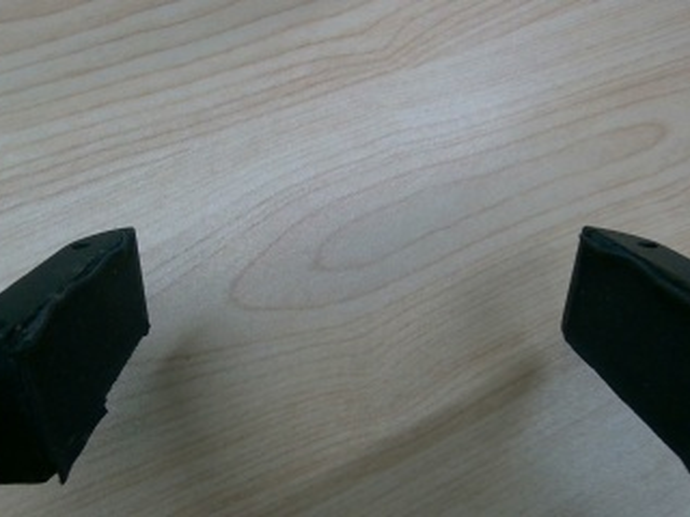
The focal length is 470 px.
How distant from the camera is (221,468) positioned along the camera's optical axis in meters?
0.10

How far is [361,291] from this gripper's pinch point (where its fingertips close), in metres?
0.006

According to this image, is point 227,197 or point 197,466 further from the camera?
point 227,197

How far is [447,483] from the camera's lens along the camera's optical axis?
0.323 feet

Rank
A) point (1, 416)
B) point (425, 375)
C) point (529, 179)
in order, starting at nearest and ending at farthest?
1. point (1, 416)
2. point (425, 375)
3. point (529, 179)

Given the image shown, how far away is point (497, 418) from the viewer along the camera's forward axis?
104 millimetres

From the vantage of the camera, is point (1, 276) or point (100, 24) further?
point (100, 24)

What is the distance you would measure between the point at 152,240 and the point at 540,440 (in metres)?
0.10

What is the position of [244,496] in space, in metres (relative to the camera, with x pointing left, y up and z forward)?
(0.021, -0.049, 0.095)

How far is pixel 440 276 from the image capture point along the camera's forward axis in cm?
11.7

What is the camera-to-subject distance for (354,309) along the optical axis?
11.2 centimetres

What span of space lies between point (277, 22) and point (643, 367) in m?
0.13

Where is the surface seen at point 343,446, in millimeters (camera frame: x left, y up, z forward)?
(0, -40, 100)

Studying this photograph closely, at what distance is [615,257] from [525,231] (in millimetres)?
42

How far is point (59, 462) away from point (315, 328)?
5.9 cm

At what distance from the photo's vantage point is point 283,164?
126mm

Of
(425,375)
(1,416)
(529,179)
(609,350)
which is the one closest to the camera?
(1,416)

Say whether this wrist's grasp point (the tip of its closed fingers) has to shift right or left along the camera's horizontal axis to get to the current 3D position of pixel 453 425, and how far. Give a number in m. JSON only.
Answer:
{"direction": "right", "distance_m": 0.020}

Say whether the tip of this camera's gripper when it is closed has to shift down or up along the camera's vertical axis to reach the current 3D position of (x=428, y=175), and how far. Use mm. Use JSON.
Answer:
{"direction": "up", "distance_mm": 24}

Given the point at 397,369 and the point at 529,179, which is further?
the point at 529,179

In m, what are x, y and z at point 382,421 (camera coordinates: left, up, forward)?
(-0.008, -0.036, 0.103)

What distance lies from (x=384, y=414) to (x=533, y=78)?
109 mm

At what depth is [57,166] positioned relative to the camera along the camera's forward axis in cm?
12.1

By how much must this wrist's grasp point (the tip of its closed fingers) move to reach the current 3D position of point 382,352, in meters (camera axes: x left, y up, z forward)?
(-0.004, -0.020, -0.003)

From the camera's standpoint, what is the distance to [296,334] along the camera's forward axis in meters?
0.11

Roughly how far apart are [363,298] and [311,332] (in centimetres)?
1.5

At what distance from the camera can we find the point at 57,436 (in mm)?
63
